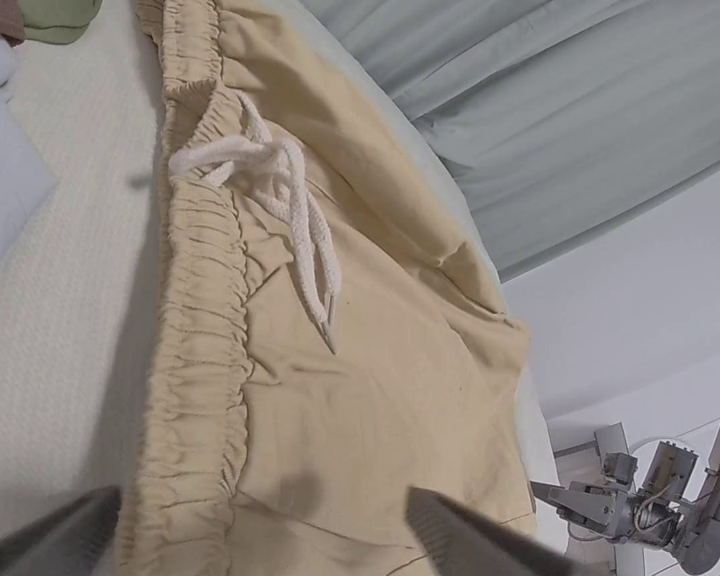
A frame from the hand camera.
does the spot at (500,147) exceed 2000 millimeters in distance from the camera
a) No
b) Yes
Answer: a) No
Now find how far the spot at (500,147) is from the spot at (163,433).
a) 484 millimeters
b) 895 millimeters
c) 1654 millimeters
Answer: c) 1654 millimeters
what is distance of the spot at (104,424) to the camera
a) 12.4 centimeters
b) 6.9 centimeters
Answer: b) 6.9 centimeters
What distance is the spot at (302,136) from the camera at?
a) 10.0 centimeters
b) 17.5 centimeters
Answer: b) 17.5 centimeters
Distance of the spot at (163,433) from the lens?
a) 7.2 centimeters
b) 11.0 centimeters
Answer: a) 7.2 centimeters
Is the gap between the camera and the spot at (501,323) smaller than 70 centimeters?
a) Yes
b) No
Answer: a) Yes
